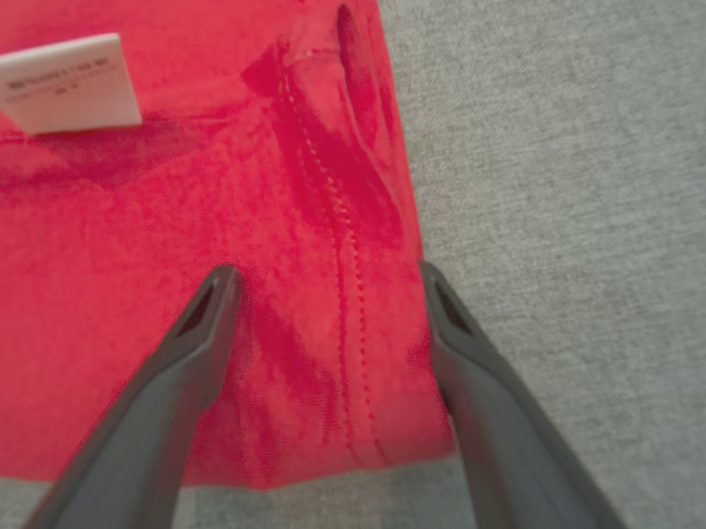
**What distance separates the spot at (606,433) from the spot at (212,293)?
(A) 12.5cm
(B) 5.9cm
(C) 8.6cm
(D) 18.2cm**
C

**What is the true 3D distance from the spot at (467,417) to the spot at (82,384)?
(A) 4.5cm
(B) 8.3cm**
B

**Using depth, how far is the spot at (567,95) from the spot at (72,372)?
(A) 2.1cm
(B) 4.0cm
(C) 7.4cm
(D) 13.8cm**
D

**What's the distance to the spot at (212,293) from the camera position?
(A) 9.3cm
(B) 18.2cm**
A

**Can you tell how far the spot at (567,95) is from the camera?
(A) 25.7cm
(B) 11.6cm
(C) 38.3cm
(D) 17.3cm**
B

**Does the spot at (467,417) lie beyond 4.9cm of the camera?
(A) No
(B) Yes**
B

